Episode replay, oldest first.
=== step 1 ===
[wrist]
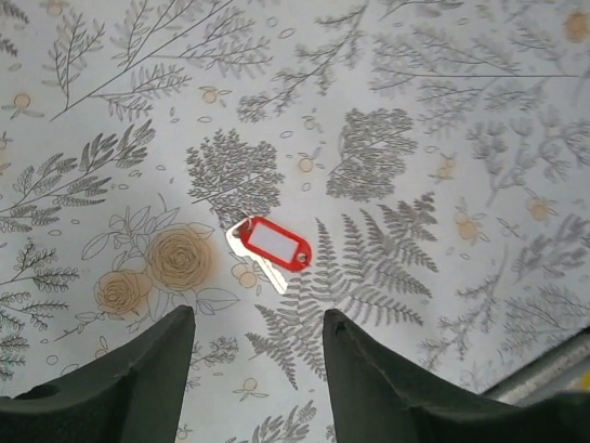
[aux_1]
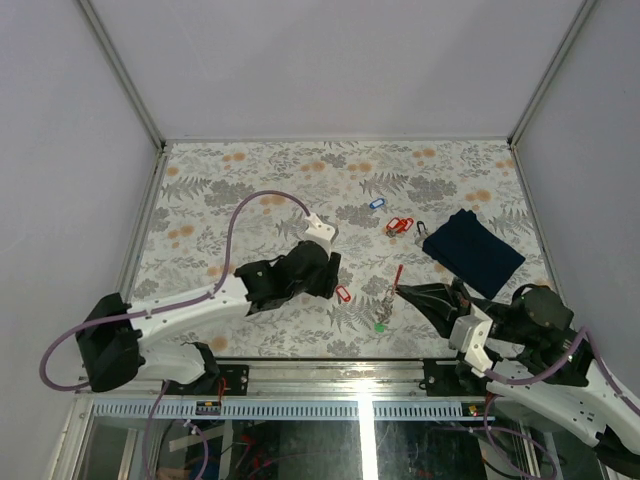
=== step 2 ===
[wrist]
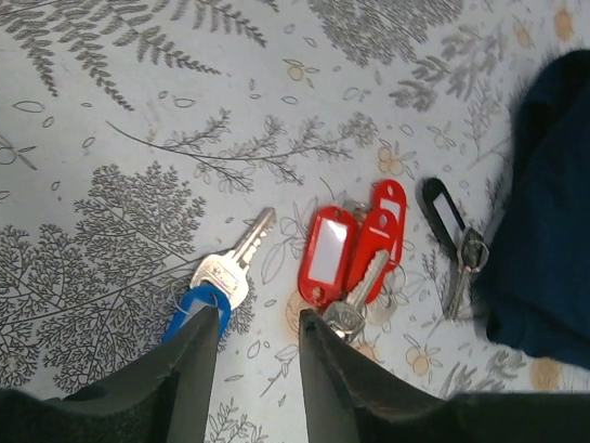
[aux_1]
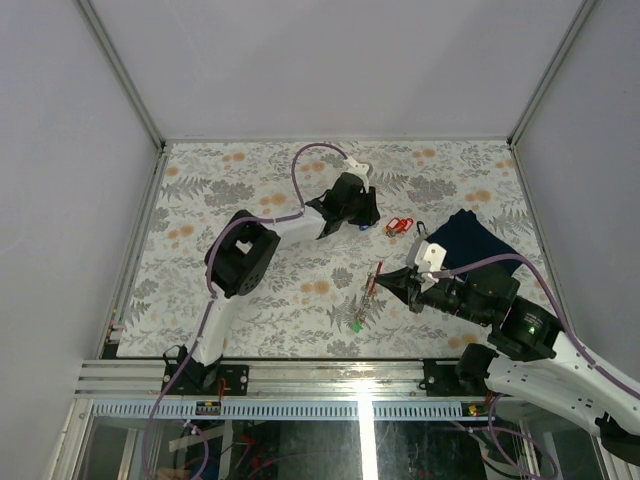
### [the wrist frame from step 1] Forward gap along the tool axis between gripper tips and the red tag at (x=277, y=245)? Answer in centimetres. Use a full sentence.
Moving straight along its axis, the tool tip reaches the level of the red tag at (x=277, y=245) after 9.9 centimeters.

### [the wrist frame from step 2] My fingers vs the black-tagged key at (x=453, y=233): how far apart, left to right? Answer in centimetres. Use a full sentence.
The lateral offset of the black-tagged key at (x=453, y=233) from the gripper fingertips is 11.0 centimeters to the right.

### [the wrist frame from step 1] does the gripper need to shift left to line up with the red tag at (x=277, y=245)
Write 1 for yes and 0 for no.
0

